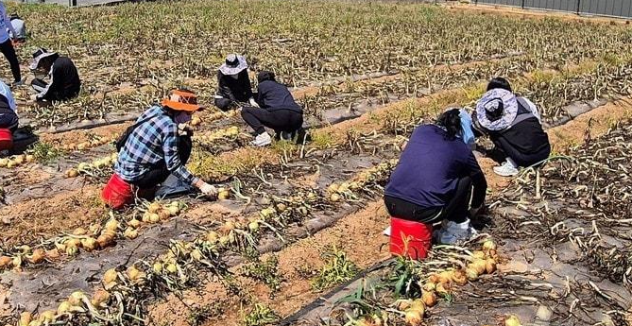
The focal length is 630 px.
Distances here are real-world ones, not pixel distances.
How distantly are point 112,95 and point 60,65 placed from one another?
4.14ft

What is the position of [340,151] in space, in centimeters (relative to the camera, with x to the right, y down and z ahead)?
(30, -17, 864)

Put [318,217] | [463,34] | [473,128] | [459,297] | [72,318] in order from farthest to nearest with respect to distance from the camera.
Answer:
[463,34] > [473,128] > [318,217] > [459,297] > [72,318]

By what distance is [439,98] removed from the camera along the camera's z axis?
1159 centimetres

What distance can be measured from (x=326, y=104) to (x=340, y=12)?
16.8 metres

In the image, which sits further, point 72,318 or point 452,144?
point 452,144

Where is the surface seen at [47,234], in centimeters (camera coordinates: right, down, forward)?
(-248, 67, 566)

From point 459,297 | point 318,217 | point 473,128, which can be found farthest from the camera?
point 473,128

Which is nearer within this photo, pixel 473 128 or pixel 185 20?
pixel 473 128

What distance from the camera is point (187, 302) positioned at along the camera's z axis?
5.00 metres

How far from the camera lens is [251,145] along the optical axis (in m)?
8.77

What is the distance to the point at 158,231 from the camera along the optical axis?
5852 mm

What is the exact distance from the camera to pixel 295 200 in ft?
22.2

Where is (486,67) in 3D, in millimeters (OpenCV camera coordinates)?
(3728, -2172, 14646)

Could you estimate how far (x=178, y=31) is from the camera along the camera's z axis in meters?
18.6

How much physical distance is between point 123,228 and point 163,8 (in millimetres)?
20886

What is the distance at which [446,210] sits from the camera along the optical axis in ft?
19.3

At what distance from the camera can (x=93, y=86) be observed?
11.3 meters

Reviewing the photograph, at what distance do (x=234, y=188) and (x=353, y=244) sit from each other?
4.70 feet

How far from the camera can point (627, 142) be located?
9.02 metres

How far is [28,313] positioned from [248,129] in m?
5.34

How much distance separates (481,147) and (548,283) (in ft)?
13.2
